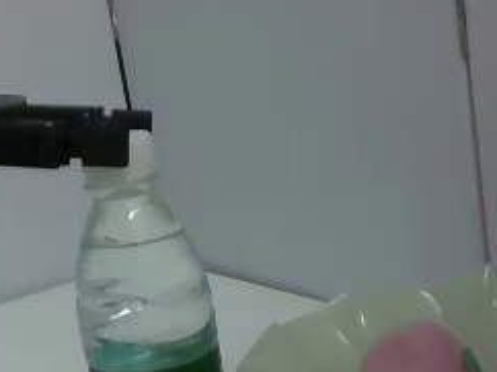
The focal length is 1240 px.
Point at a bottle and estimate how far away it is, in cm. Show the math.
Pixel: (144, 288)
Opposite edges: (85, 347), (215, 325)
Size in pixels = √((215 − 85)² + (347 − 325)²) = 132 px
Actual size ≈ 5.7 cm
Depth = focal length × actual size / size in pixels = 1240 × 5.7 / 132 = 53.5 cm
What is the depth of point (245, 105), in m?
0.869
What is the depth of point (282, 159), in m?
0.847
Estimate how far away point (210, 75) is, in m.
0.897
